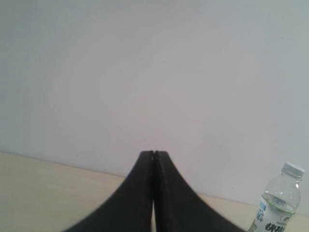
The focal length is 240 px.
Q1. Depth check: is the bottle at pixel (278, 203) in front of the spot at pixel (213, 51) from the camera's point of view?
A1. Yes

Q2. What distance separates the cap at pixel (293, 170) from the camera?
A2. 0.483 m

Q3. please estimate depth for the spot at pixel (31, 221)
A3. 0.423 m

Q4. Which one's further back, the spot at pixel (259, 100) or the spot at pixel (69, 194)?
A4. The spot at pixel (259, 100)

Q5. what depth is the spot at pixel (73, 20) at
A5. 0.566 m

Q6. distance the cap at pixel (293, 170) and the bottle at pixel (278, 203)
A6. 0.073 m

